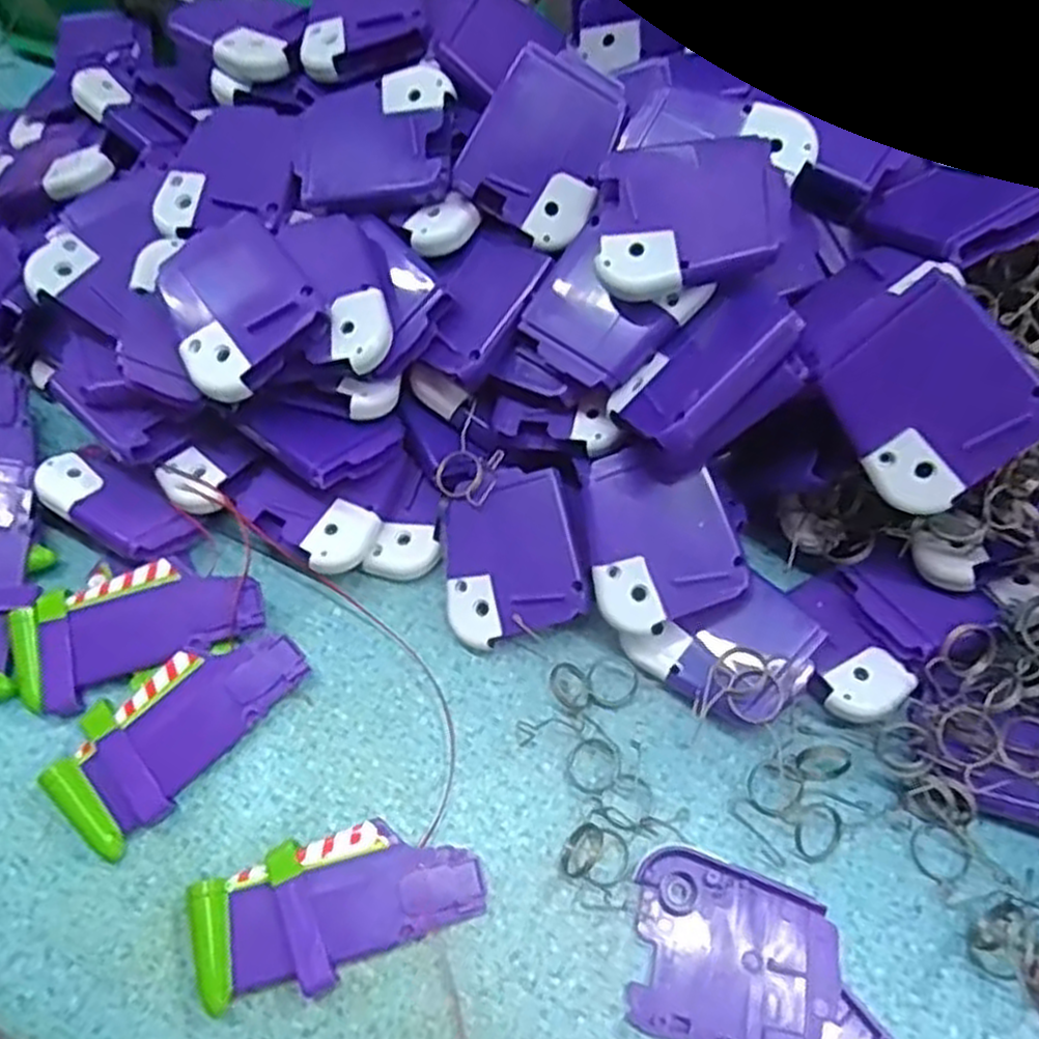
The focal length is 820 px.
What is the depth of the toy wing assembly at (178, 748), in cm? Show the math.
Edges: (82, 839), (286, 637)
Physical size ~ 9.9 cm
Size in the image = sqrt((286 - 82)**2 + (839 - 637)**2) = 287 px
Distance from the camera = focal length * physical size / size in the image = 820 * 9.9 / 287 = 28.3 cm
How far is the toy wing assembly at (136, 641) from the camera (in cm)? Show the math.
Edges: (17, 691), (255, 580)
Physical size ~ 9.7 cm
Size in the image = sqrt((255 - 17)**2 + (691 - 580)**2) = 263 px
Distance from the camera = focal length * physical size / size in the image = 820 * 9.7 / 263 = 30.2 cm
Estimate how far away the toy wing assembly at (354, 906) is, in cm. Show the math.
Edges: (196, 986), (478, 858)
Physical size ~ 9.8 cm
Size in the image = sqrt((478 - 196)**2 + (986 - 858)**2) = 310 px
Distance from the camera = focal length * physical size / size in the image = 820 * 9.8 / 310 = 25.9 cm
